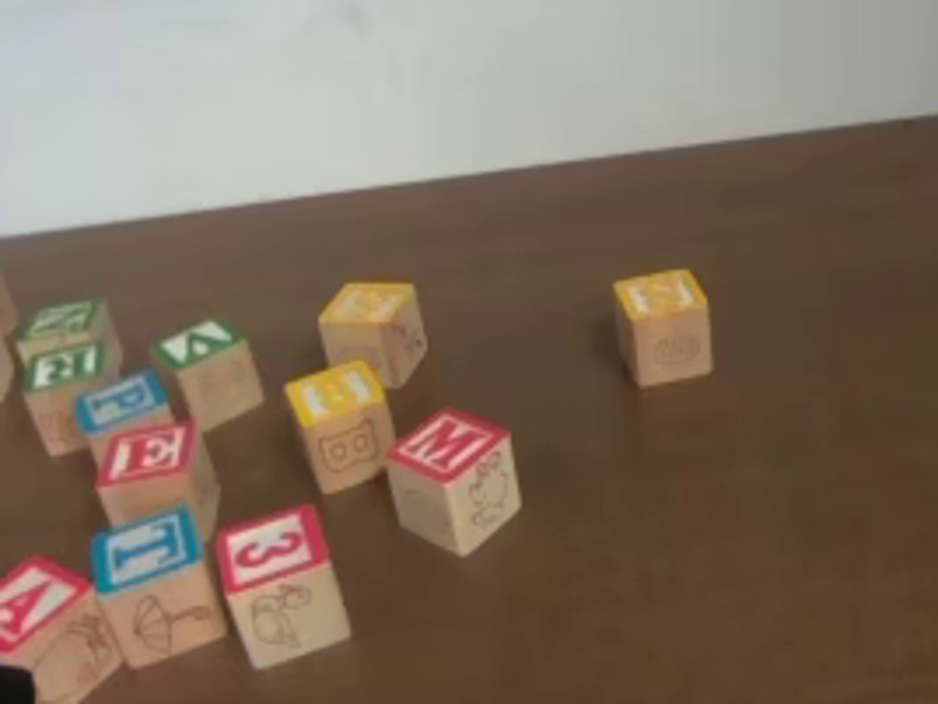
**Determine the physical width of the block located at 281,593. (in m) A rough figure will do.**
0.03

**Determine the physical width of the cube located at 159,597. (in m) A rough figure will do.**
0.03

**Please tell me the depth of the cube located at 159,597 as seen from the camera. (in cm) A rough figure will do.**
33

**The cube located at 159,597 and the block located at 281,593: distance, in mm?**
38

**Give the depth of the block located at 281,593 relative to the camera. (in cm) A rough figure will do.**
32

